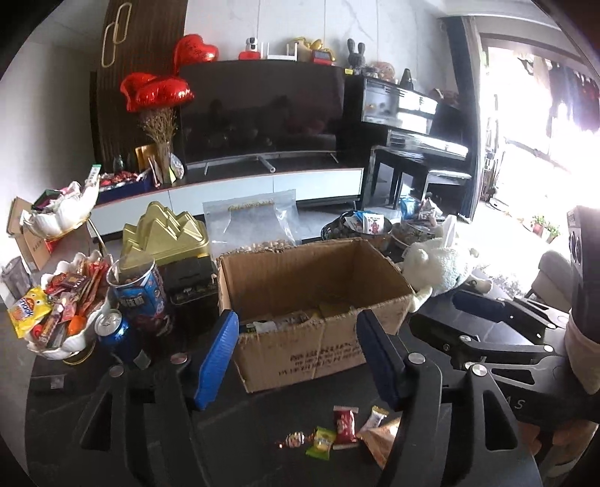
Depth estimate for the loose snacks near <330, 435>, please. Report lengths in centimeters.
24.2
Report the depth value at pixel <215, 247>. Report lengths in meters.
0.485
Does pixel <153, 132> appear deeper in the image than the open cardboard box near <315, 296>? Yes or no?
Yes.
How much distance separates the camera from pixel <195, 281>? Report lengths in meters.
0.383
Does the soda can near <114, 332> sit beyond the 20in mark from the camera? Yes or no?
No.
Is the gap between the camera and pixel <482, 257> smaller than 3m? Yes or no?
Yes.
